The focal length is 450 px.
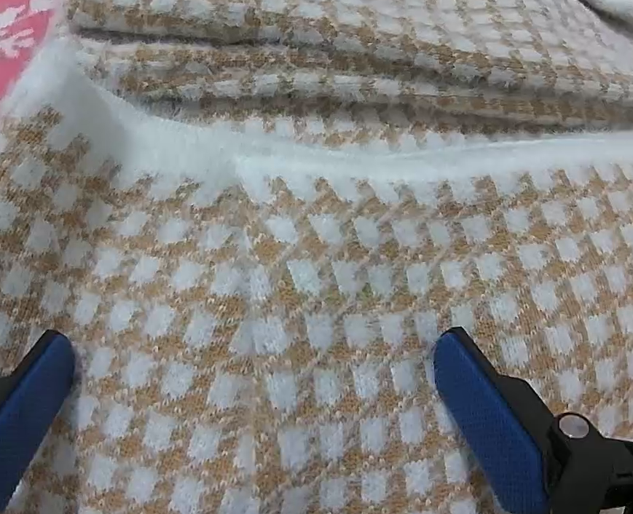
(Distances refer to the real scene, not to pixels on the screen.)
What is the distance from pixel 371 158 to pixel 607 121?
4.48 inches

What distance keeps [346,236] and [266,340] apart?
0.111 ft

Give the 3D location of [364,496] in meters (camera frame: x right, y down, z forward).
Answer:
(0.013, 0.055, 0.093)

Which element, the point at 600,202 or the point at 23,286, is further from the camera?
the point at 600,202

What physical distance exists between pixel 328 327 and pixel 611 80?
0.15 m

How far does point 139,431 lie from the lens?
9.2 cm

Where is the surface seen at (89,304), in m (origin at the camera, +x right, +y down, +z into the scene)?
(-0.057, 0.013, 0.104)

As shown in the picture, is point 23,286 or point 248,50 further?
point 248,50

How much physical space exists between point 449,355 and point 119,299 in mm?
82

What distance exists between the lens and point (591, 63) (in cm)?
14.2

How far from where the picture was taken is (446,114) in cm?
14.8

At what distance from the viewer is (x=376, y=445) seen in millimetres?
98

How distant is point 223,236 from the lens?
0.11 m

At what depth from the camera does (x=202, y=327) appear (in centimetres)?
10.4

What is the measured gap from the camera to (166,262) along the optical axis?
0.359 feet

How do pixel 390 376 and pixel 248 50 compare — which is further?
pixel 248 50

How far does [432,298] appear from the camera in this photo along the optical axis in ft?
0.37

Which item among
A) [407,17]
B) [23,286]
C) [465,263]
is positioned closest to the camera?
[23,286]

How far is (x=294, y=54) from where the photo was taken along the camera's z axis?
139mm

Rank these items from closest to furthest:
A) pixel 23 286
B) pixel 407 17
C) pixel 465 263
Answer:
pixel 23 286 → pixel 465 263 → pixel 407 17

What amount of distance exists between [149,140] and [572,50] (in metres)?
0.16

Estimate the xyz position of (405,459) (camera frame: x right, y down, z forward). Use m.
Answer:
(0.022, 0.047, 0.097)
